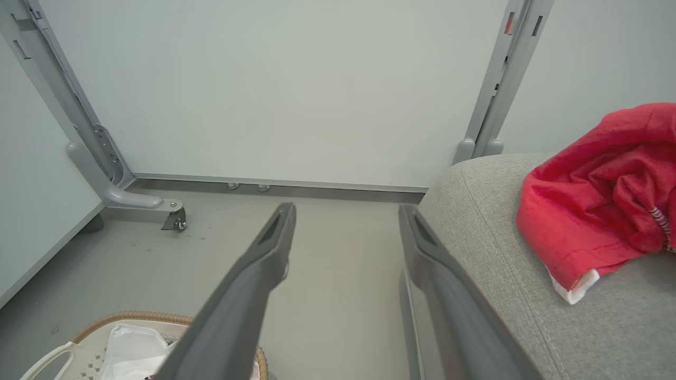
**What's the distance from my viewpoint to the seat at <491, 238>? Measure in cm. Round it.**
27 cm

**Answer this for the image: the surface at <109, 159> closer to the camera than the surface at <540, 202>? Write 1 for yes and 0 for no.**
0

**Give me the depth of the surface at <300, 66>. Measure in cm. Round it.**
56 cm

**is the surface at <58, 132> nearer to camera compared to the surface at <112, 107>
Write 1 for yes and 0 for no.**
1

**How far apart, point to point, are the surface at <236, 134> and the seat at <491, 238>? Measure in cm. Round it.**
61 cm

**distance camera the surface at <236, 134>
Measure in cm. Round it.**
67 cm

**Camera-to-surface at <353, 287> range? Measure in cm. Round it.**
58 cm

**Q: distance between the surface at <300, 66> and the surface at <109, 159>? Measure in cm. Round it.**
62 cm

